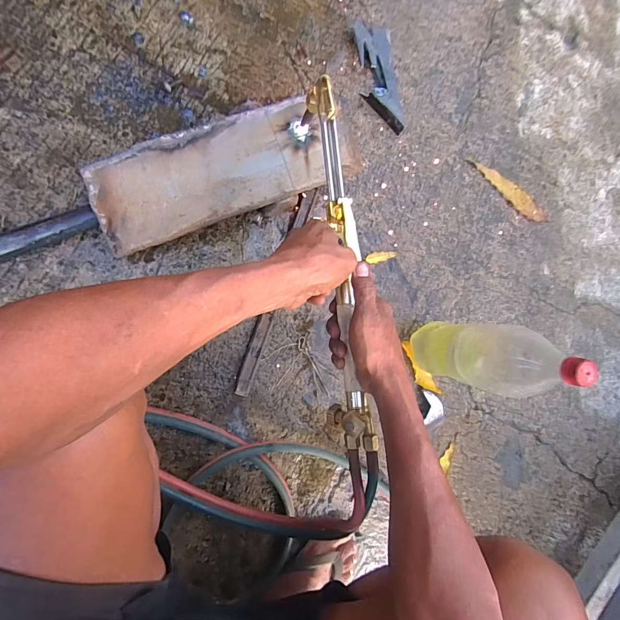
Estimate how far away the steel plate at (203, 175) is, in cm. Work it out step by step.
Opposite edges: (95, 213), (318, 133)
Actual size ≈ 34.1 cm
Size in pixels = √((318 - 95)² + (213 - 133)²) = 237 px
Focal length ≈ 360 px
Distance = focal length · actual size / size in pixels = 360 · 34.1 / 237 = 51.8 cm
